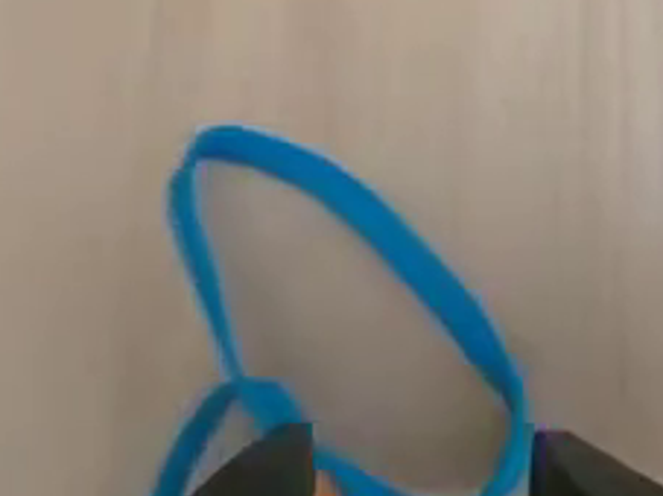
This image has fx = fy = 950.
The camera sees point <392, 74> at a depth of 6.0 inches.
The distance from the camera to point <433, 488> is 5.8 inches.
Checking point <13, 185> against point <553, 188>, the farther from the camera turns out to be point <13, 185>.
